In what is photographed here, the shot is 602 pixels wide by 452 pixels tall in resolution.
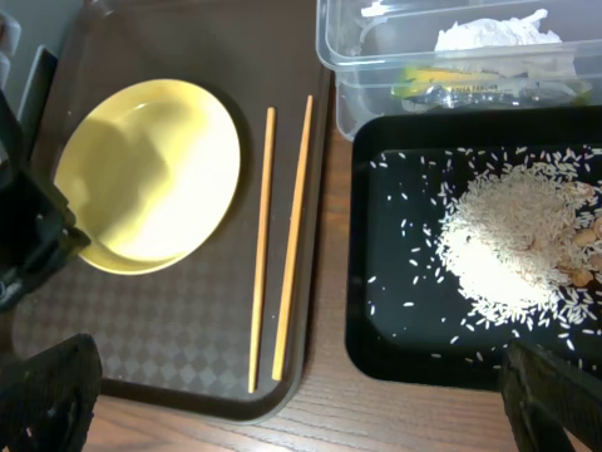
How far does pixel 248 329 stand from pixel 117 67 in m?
0.312

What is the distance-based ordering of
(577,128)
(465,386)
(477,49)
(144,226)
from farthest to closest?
(144,226) > (577,128) > (465,386) > (477,49)

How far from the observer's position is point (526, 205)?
0.983 feet

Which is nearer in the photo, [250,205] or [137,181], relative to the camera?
[250,205]

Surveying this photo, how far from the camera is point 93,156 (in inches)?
15.69

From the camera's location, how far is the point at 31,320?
0.374 m

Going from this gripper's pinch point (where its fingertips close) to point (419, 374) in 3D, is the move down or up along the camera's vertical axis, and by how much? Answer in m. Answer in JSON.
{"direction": "down", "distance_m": 0.068}

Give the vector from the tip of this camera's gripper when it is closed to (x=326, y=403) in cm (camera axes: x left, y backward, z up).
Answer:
(-2.0, -20.3, -9.5)

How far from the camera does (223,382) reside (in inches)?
12.59

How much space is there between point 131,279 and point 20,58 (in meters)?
0.250

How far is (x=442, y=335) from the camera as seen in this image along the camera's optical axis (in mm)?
292

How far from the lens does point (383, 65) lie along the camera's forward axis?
0.251 metres

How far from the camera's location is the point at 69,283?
1.228 ft

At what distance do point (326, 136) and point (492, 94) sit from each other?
131 mm

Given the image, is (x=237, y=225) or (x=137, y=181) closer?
(x=237, y=225)

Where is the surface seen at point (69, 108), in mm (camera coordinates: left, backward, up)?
(246, -425, 125)

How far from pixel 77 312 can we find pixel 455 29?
0.399 metres

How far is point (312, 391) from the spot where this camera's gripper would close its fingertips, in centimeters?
22.6

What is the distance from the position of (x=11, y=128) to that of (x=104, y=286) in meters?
0.180

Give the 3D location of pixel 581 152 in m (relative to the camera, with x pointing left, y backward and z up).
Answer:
(-0.207, -0.301, 0.054)

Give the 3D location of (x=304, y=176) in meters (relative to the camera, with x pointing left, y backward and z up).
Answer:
(-0.002, -0.340, 0.041)

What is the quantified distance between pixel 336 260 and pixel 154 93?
245 mm

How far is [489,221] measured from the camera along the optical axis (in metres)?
0.302

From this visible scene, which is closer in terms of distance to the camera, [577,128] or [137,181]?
[577,128]

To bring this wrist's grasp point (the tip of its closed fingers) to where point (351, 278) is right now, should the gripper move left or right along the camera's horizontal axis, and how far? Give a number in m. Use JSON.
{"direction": "right", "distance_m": 0.039}

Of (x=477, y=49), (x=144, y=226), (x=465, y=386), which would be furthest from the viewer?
(x=144, y=226)

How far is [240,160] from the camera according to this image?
1.167 ft
